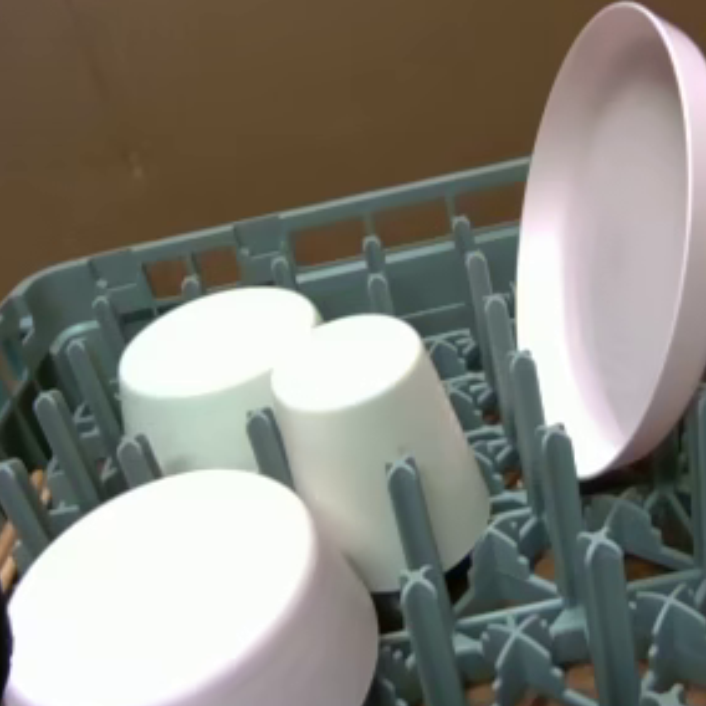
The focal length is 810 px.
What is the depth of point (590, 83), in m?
0.353
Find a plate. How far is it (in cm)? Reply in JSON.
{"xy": [625, 249], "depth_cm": 33.9}
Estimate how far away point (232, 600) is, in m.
0.222
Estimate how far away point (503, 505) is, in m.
0.347
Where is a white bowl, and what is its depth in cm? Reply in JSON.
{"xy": [192, 625], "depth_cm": 21.6}
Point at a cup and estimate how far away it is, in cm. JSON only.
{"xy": [364, 411], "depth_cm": 26.8}
